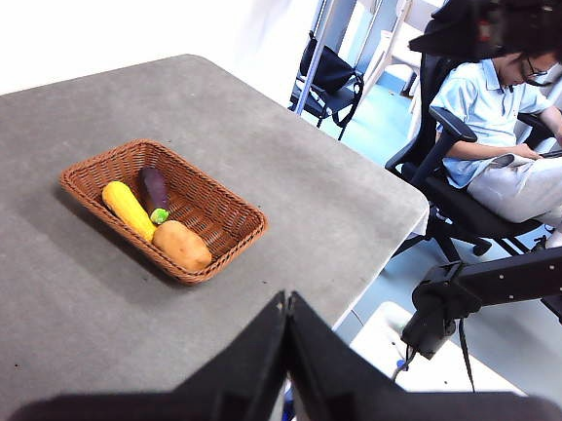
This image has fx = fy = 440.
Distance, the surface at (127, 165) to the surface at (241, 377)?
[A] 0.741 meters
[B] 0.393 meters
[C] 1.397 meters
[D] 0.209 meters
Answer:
[A]
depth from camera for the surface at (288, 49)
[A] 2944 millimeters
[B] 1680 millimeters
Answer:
[B]
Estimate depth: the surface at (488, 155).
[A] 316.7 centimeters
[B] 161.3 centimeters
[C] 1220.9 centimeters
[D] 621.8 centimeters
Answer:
[B]
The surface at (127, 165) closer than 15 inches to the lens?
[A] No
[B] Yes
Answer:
[A]
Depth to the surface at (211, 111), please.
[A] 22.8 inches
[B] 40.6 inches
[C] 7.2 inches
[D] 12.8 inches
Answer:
[B]
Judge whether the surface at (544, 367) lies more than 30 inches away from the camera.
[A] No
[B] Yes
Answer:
[B]
